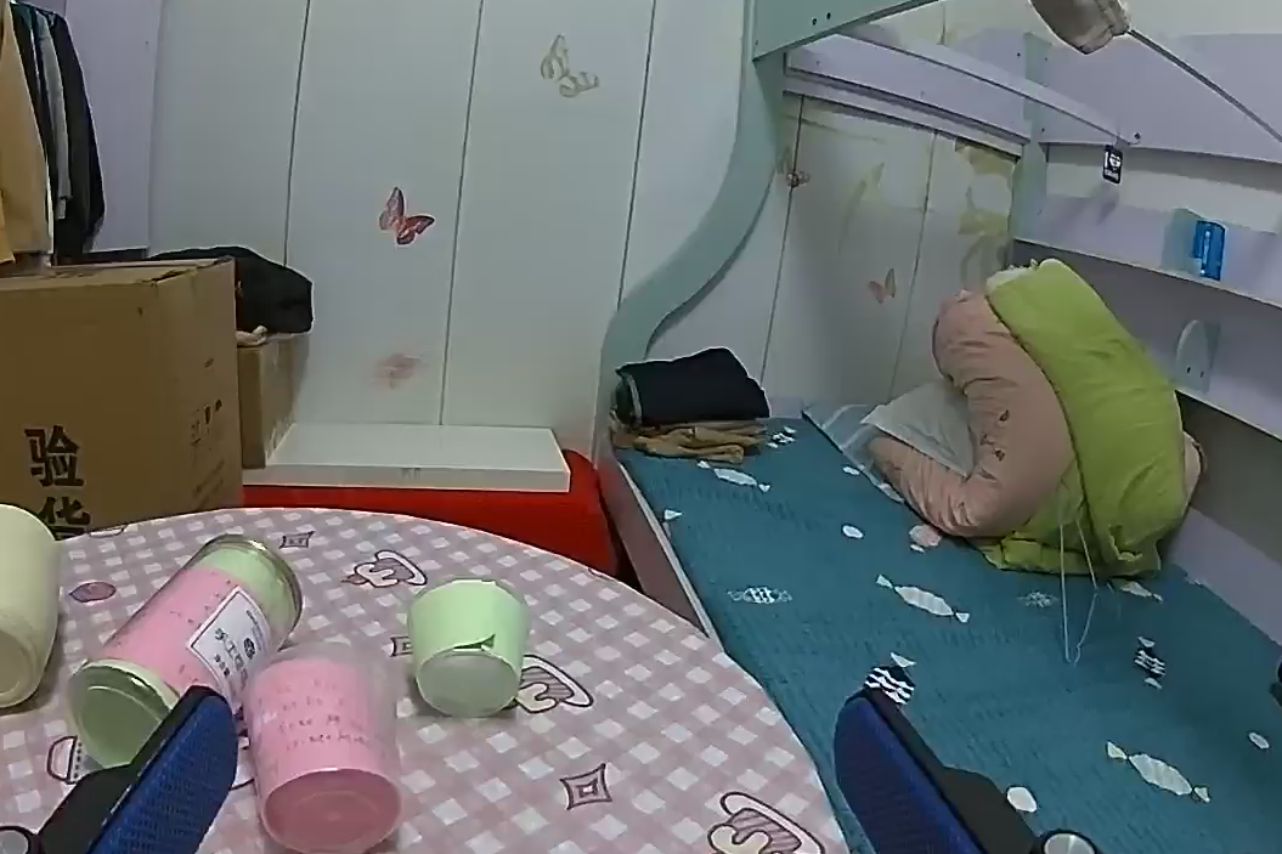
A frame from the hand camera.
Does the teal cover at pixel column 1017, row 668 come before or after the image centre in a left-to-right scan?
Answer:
After
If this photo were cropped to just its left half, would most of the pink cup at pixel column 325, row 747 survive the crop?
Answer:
Yes
